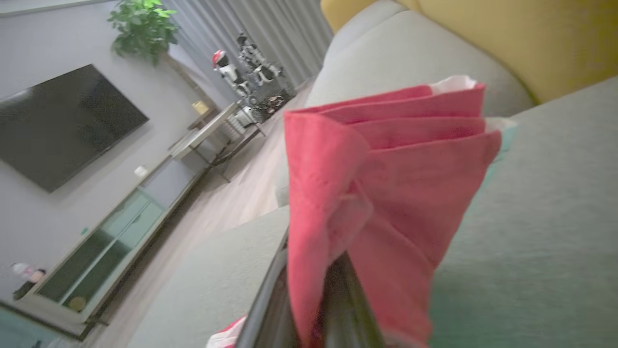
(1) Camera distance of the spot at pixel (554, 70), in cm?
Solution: about 33.0 centimeters
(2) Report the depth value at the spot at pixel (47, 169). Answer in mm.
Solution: about 1778 millimeters
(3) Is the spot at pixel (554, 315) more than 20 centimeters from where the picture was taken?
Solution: no
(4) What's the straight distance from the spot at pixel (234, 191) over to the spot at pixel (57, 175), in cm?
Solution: about 142.1 centimeters
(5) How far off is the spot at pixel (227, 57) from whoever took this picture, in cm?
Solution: about 333.0 centimeters
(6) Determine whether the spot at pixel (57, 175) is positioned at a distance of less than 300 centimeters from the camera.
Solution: yes
